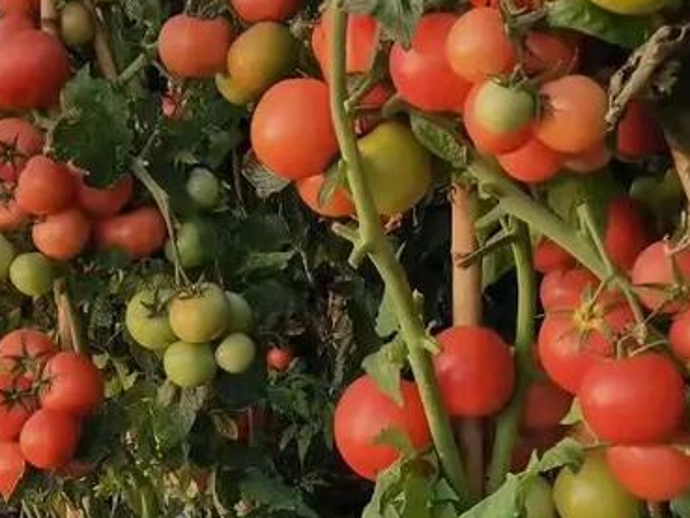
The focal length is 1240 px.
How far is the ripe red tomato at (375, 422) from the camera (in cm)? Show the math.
Endpoints: (370, 375), (370, 482)
Actual size ≈ 5.3 cm
Apparent size = 482 − 375 = 107 px
Distance from the camera = focal length × actual size ÷ apparent size = 1240 × 5.3 ÷ 107 = 61.4 cm
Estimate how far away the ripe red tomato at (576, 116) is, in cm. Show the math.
Endpoints: (572, 74), (572, 158)
Actual size ≈ 3.6 cm
Apparent size = 158 − 74 = 84 px
Distance from the camera = focal length × actual size ÷ apparent size = 1240 × 3.6 ÷ 84 = 53.1 cm
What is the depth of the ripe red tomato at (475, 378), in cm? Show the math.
Endpoints: (473, 325), (473, 420)
Actual size ≈ 4.6 cm
Apparent size = 420 − 325 = 95 px
Distance from the camera = focal length × actual size ÷ apparent size = 1240 × 4.6 ÷ 95 = 60.0 cm
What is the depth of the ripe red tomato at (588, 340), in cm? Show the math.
Endpoints: (550, 380), (626, 306)
Actual size ≈ 4.8 cm
Apparent size = √((626 − 550)² + (380 − 306)²) = 106 px
Distance from the camera = focal length × actual size ÷ apparent size = 1240 × 4.8 ÷ 106 = 56.2 cm
